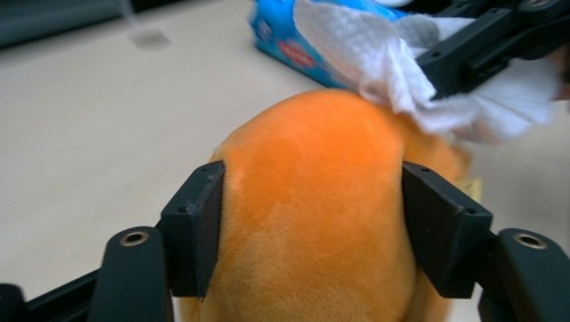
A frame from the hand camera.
<question>How far is the spot at pixel (x=209, y=54) from where the picture was taken, in mm?</question>
<answer>388</answer>
<question>Estimate the real-world distance between the wipe located at (x=383, y=61) and the spot at pixel (x=555, y=52). Answer in mm.</question>
<answer>77</answer>
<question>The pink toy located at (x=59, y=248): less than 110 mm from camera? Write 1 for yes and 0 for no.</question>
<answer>not in frame</answer>
<question>How much distance separates the camera from the toy located at (x=316, y=222), in mm?</question>
<answer>81</answer>
